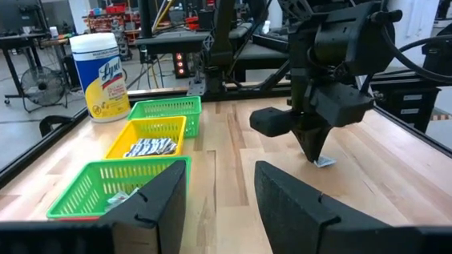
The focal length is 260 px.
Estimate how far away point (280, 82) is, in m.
0.824
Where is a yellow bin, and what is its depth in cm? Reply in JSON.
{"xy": [160, 127], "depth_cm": 56.8}
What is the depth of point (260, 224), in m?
0.340
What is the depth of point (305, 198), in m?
0.072
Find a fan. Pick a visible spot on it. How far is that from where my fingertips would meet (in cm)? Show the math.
Where the fingertips would meet: at (222, 171), depth ≈ 11.0 cm
Fan: at (43, 84), depth ≈ 349.5 cm
Ahead = object depth - fingertip depth = 349.5 - 11.0 = 338.5 cm
Right of the fingertips ≈ -210.3 cm
Down from the fingertips ≈ -58.3 cm
Total distance = √(ahead² + right² + down²) = √(338.5² + (-210.3)² + (-58.3)²) = 402.7 cm
